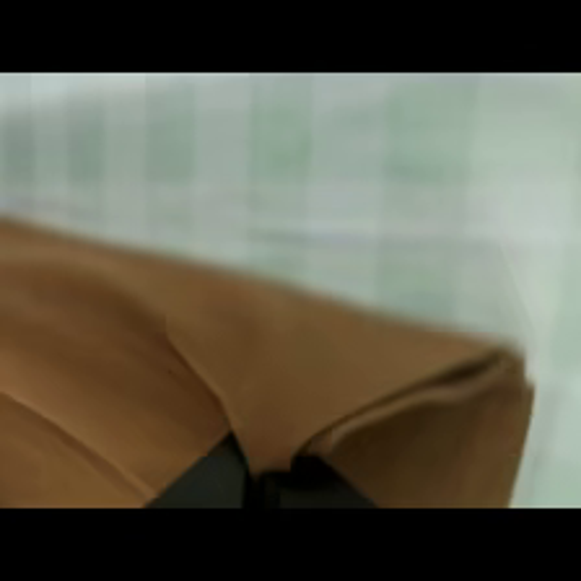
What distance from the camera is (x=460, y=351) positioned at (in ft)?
0.858

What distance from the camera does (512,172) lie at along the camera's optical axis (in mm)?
240

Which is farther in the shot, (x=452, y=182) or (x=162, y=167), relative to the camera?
(x=162, y=167)

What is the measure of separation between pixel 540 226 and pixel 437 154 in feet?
0.174

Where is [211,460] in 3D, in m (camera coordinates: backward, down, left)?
(-0.158, 0.037, 0.011)

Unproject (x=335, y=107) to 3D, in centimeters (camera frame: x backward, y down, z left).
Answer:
(-28.1, -10.2, -3.9)

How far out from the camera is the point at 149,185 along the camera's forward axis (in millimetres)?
364

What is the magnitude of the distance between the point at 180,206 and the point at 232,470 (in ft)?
0.752

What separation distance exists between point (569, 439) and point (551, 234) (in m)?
0.084

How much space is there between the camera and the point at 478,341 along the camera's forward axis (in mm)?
259

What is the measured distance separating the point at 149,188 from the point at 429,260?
0.182 metres

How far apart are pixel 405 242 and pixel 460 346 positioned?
52 mm

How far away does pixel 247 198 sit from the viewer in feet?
1.051

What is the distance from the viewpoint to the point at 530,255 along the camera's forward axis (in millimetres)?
239

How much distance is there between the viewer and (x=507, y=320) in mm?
250

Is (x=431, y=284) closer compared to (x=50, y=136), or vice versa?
(x=431, y=284)

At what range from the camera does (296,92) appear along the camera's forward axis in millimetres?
292

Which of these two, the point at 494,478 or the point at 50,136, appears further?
the point at 50,136

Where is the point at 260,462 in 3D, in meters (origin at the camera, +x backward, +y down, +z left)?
(-0.178, 0.042, -0.003)

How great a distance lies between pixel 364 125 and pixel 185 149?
11.3cm

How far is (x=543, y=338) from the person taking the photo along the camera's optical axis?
242 millimetres
